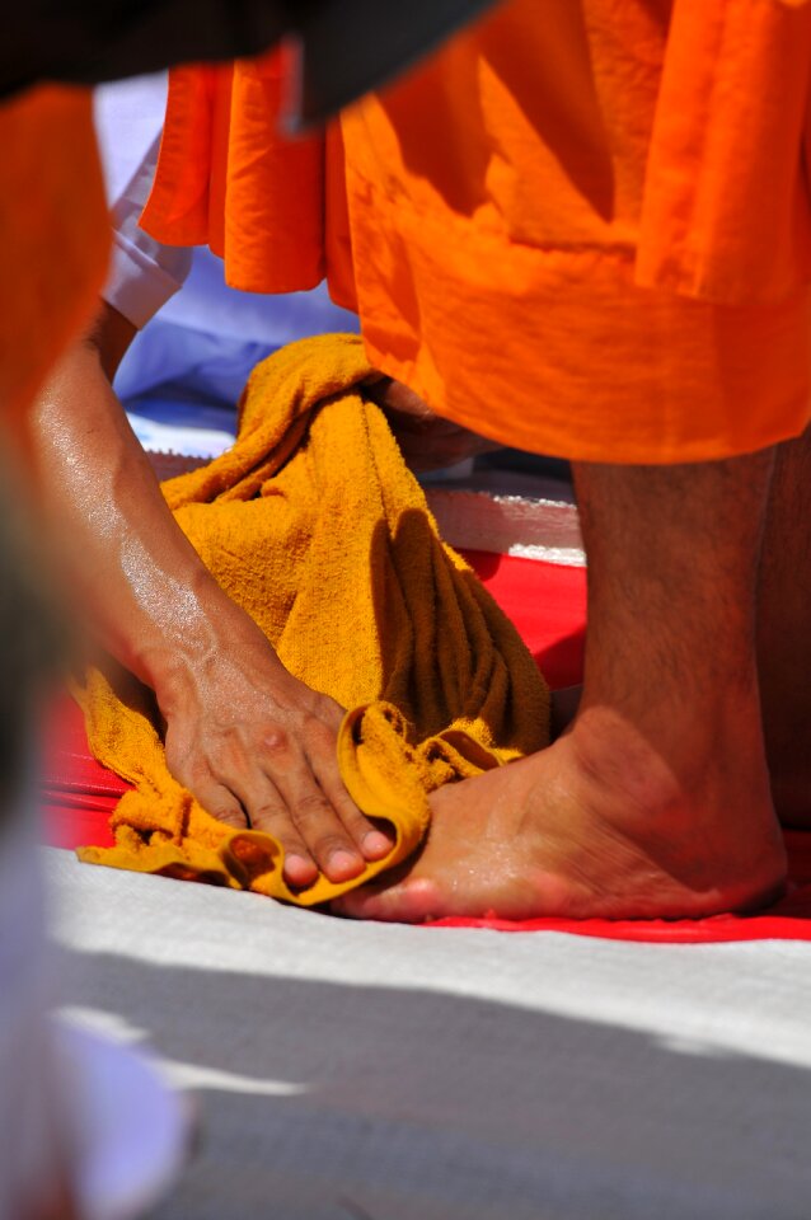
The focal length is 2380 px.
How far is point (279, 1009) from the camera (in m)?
0.95
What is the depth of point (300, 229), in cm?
128.3
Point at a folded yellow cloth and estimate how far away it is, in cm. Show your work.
Location: (331, 625)
Endpoints: (300, 904), (357, 339)
Size in pixels = √((357 - 300)² + (904 - 339)²) = 568 px
Actual size ≈ 31.0 cm
Depth = focal length × actual size / size in pixels = 2380 × 31.0 / 568 = 129.9 cm
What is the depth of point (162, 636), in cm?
120.9
